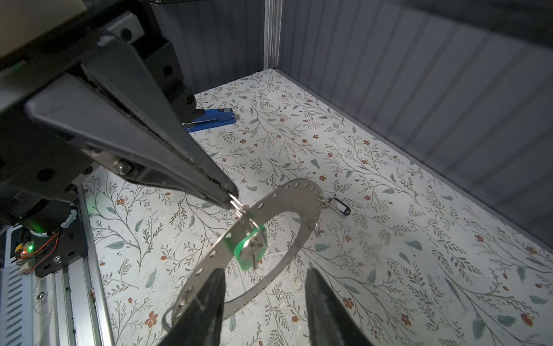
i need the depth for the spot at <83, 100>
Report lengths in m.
0.076m
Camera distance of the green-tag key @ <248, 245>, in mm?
104mm
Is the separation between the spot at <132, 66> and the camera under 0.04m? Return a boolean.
false
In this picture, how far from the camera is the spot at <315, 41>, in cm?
65.5cm
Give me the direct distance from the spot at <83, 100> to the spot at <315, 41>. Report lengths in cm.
73.1cm
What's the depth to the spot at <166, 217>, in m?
0.403m
